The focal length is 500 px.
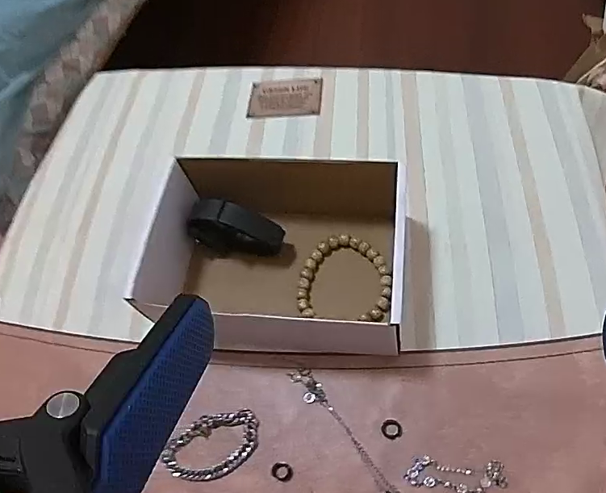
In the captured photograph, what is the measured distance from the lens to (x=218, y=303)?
0.388 meters

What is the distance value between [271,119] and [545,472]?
1.270ft

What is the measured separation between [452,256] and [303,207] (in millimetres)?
124

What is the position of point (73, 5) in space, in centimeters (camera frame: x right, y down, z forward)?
(-33.0, -30.2, 56.9)

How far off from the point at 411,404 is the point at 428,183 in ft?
0.609

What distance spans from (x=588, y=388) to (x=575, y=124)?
251 millimetres

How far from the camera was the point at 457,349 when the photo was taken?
1.109ft

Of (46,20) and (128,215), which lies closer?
(128,215)

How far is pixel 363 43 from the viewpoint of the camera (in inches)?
46.00

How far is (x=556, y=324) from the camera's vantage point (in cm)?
32.9

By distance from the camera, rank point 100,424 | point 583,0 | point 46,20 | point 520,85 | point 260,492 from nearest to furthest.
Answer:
point 100,424 → point 260,492 → point 520,85 → point 46,20 → point 583,0

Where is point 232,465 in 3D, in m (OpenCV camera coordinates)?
(-0.055, 0.155, 0.328)

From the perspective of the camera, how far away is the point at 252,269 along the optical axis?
1.303ft

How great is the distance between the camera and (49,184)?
1.598 ft

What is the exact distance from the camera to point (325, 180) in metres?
0.368

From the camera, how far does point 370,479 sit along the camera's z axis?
1.011ft

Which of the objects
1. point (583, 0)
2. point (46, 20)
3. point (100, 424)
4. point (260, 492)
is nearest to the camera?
point (100, 424)

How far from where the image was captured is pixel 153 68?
125.0 centimetres

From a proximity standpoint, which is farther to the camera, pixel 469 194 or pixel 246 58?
pixel 246 58

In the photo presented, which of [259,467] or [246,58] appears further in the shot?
[246,58]

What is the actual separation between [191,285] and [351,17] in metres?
1.066

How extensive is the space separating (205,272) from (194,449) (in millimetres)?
142

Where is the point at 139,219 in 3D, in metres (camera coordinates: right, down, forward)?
(-0.152, -0.020, 0.443)
